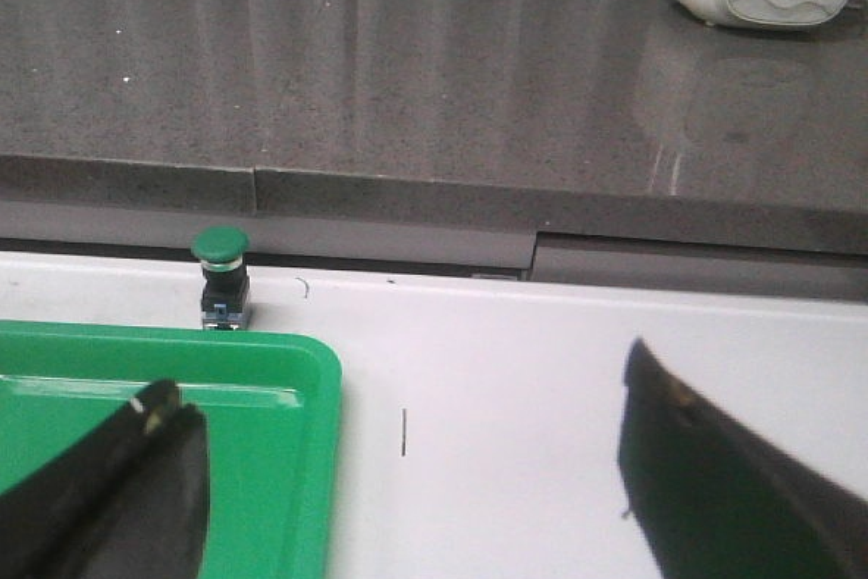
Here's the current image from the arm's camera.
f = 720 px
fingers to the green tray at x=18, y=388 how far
roughly 44.3cm
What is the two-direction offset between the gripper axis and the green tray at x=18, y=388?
25.0cm left, 19.4cm down
